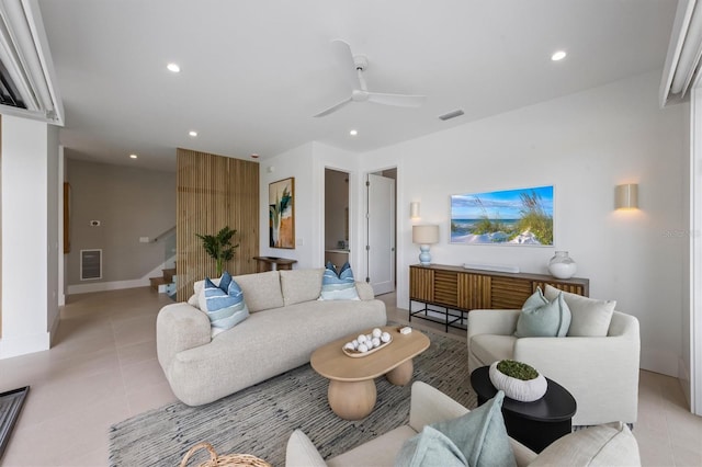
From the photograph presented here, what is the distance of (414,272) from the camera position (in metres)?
4.26

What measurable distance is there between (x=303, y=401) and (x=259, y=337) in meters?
0.63

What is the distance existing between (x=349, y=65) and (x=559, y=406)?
284 centimetres

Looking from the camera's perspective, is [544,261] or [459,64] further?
[544,261]

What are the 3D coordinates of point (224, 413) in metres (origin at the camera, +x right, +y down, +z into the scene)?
(-0.94, 1.34, 2.12)

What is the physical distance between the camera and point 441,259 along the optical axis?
4.34 m

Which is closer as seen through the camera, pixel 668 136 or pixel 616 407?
pixel 616 407

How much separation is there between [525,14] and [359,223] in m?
3.89

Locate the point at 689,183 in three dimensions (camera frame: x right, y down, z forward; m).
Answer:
(2.54, -0.37, 2.14)

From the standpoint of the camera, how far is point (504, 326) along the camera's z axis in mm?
2559

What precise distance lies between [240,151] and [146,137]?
58.1 inches

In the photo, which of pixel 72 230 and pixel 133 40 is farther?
pixel 72 230

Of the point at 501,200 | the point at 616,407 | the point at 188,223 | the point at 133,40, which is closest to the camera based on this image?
the point at 616,407

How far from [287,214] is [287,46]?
337cm

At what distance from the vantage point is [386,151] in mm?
5121

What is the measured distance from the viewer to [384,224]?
5977 millimetres

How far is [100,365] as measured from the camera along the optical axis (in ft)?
9.39

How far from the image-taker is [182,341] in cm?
218

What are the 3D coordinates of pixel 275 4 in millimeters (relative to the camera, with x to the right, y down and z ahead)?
(-514, -1565, 1950)

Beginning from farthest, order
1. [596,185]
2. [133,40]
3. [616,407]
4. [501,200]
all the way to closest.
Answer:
[501,200] > [596,185] > [133,40] > [616,407]

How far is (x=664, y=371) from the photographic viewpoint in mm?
2670

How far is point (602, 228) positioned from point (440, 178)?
2.04m

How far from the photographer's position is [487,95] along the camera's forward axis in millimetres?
3217
